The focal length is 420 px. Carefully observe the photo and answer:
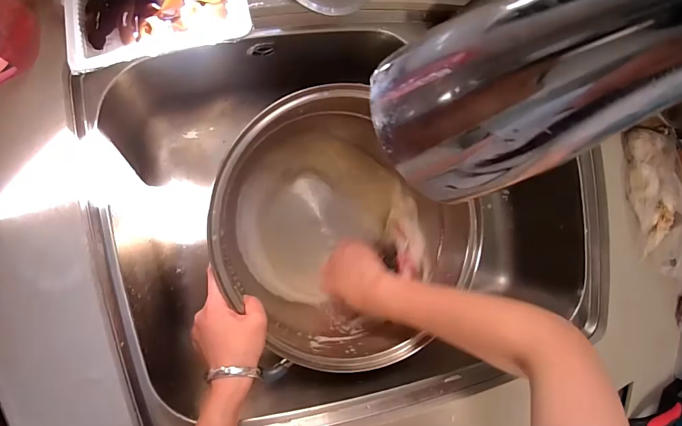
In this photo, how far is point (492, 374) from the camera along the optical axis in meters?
0.440

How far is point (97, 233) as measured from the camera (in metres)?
0.332

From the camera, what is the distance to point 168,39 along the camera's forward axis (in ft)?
0.961

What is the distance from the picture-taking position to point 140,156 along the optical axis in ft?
1.540

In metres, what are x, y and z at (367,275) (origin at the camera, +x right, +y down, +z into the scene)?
(0.032, 0.072, 0.480)

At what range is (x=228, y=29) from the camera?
0.301 metres

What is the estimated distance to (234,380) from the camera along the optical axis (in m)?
0.345

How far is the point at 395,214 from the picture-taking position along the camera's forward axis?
580mm

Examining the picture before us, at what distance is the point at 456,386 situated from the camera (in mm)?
430

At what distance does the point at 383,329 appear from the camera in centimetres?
54.6
